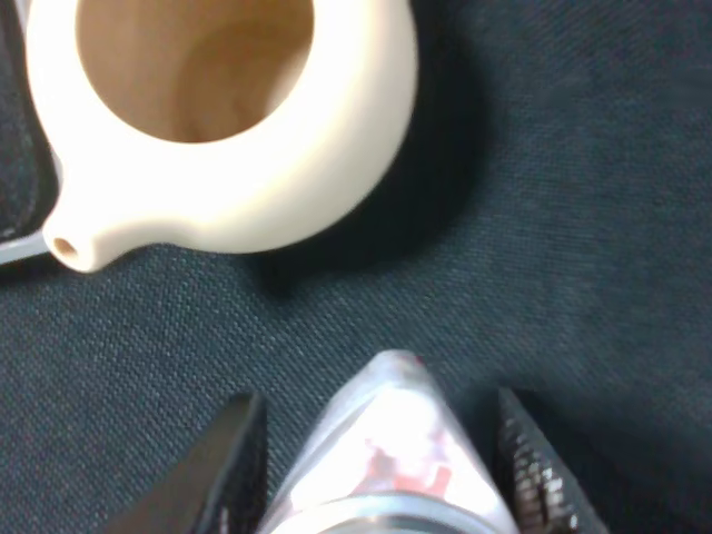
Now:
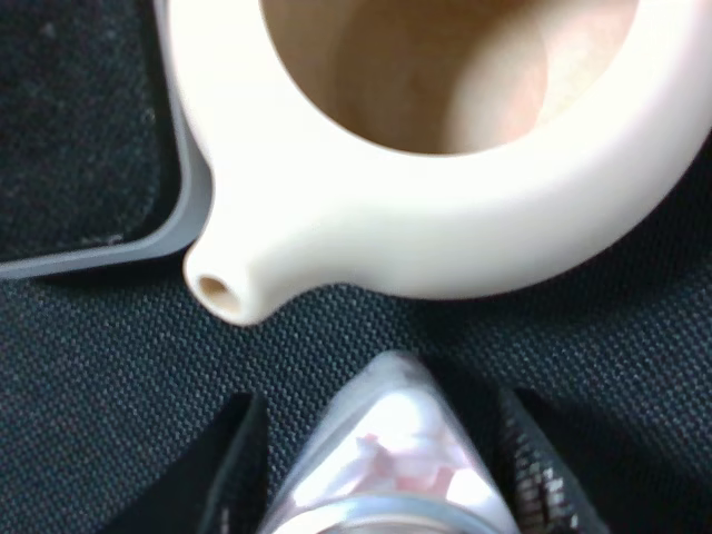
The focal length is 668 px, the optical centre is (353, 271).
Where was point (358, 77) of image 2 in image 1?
[192, 102]
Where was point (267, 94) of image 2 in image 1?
[90, 114]
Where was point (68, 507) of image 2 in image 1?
[0, 459]
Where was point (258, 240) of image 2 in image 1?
[91, 213]
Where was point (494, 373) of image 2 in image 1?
[321, 316]
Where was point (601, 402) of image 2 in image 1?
[401, 329]
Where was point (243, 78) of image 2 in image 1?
[73, 105]
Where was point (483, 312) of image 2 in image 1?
[309, 271]
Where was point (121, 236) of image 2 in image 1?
[14, 230]
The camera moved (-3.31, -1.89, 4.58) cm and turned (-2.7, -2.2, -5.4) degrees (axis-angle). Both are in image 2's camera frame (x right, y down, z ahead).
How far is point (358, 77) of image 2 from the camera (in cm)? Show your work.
Match in image 1: (192, 102)
Lens distortion: small
Without the rotation = (192, 102) rotated by (2.7, 2.2, 5.4) degrees = (235, 56)
Disparity in x = 235 − 358 = -123 px
Pixels from centre = 235 − 353 = -118 px
Depth = (focal length × move right − pixels from centre × move ahead) / disparity = (668 × (-3.31) − (-118) × 4.58) / (-123) = (-2211.08 − (-540.44)) / (-123) = -1670.64 / (-123) = 13.6 cm
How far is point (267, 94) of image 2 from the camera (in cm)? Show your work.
Match in image 1: (90, 114)
Lens distortion: small
Without the rotation = (90, 114) rotated by (2.7, 2.2, 5.4) degrees = (133, 60)
Disparity in x = 133 − 267 = -134 px
Pixels from centre = 133 − 353 = -220 px
Depth = (focal length × move right − pixels from centre × move ahead) / disparity = (668 × (-3.31) − (-220) × 4.58) / (-134) = (-2211.08 − (-1007.6)) / (-134) = -1203.48 / (-134) = 9.0 cm
